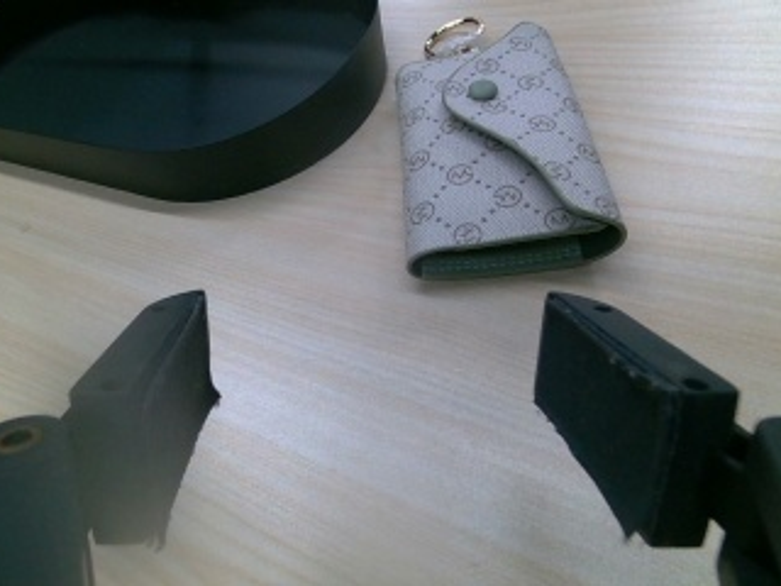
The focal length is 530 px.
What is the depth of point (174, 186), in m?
0.23
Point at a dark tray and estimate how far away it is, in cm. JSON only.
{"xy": [169, 101], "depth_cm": 28.1}
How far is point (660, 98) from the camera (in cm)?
20.2
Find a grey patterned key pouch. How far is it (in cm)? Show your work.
Pixel: (511, 208)
Edges: (405, 195), (587, 131)
Size in the image = √((587 − 405)² + (195 − 131)²) = 193 px
True size ≈ 6.2 cm
Depth = focal length × true size ÷ size in the image = 530 × 6.2 ÷ 193 = 17.0 cm
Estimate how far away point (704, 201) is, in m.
0.17
